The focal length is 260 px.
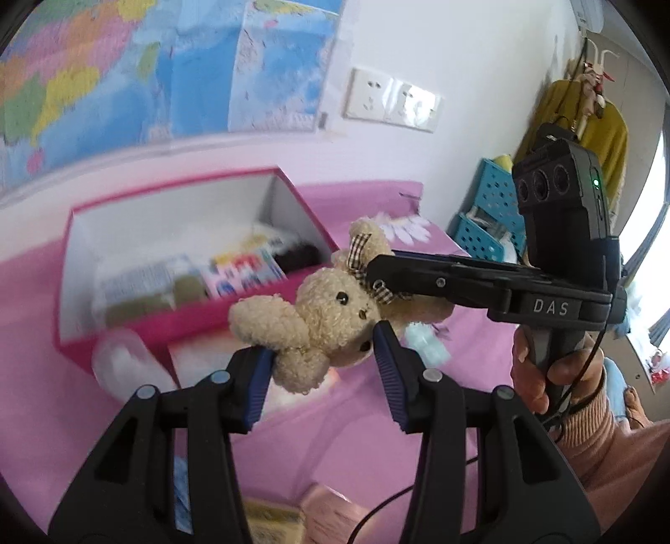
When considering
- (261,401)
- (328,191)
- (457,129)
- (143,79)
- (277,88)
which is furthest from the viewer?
(457,129)

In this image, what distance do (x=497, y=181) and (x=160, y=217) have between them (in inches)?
34.37

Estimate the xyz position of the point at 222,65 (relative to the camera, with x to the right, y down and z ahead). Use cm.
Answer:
(-12.0, -23.2, 21.8)

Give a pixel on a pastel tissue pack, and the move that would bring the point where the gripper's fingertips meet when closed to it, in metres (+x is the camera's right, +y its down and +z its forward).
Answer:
(201, 360), offset (-0.099, 0.043, 0.049)

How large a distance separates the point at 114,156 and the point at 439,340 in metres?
0.482

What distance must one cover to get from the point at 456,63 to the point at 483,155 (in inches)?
15.35

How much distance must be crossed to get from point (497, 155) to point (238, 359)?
0.999 metres

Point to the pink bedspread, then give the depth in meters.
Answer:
(370, 446), 0.203 meters

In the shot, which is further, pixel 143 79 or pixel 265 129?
pixel 265 129

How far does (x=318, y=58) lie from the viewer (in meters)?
0.269

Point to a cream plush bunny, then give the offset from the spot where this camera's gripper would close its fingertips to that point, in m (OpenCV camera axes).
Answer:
[331,318], offset (0.003, -0.011, -0.020)

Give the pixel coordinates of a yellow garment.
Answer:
(586, 121)

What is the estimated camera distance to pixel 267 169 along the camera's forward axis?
1.045ft

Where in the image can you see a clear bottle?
(122, 362)

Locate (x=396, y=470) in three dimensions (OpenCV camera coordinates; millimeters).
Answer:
(71, 205, 185)

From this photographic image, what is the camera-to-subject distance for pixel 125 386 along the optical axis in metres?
0.110

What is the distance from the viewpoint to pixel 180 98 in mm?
220

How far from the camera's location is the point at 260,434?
193 mm

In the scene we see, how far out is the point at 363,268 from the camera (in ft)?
0.415

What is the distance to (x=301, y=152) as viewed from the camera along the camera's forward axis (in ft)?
1.222

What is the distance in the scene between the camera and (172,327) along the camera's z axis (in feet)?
0.563

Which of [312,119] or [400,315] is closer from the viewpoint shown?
[400,315]

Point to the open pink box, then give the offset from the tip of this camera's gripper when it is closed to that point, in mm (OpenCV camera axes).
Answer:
[197, 324], offset (-103, 15, 57)
